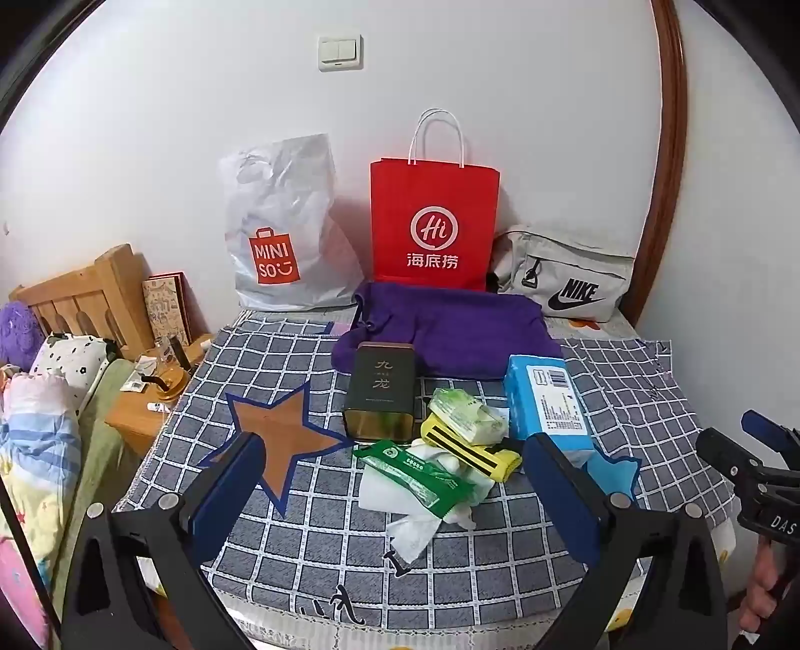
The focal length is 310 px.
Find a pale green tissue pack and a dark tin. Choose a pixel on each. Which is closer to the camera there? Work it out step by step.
Pale green tissue pack: at (465, 413), depth ≈ 29.2 cm
Dark tin: at (383, 395), depth ≈ 34.2 cm
Depths: 29.2 < 34.2
Closer: pale green tissue pack
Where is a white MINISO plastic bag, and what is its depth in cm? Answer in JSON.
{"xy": [285, 230], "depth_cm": 44.3}
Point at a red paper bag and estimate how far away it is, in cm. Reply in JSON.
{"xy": [433, 225], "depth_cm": 51.9}
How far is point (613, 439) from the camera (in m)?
0.347
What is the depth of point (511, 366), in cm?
40.2
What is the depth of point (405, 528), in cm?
26.8
